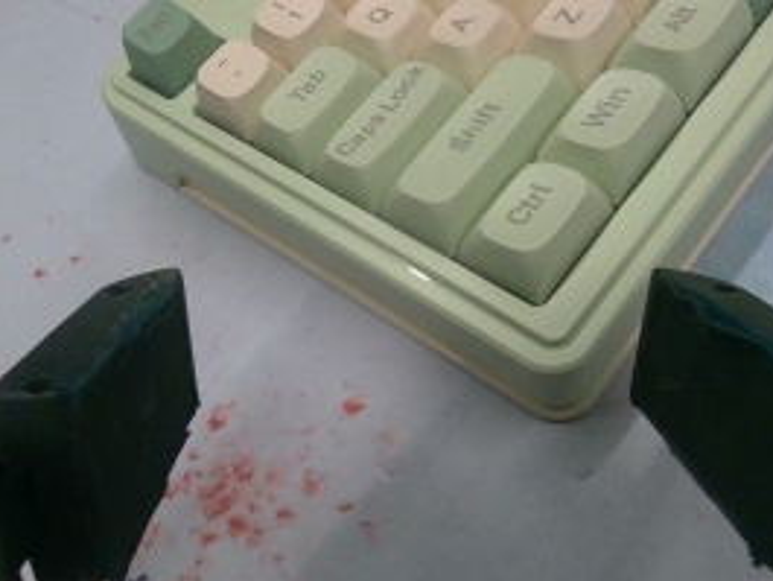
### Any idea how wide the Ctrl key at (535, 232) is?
0.02 metres

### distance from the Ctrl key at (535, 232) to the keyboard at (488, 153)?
0.02 metres

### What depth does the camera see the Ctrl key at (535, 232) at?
0.10 metres

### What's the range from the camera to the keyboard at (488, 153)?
0.11 metres

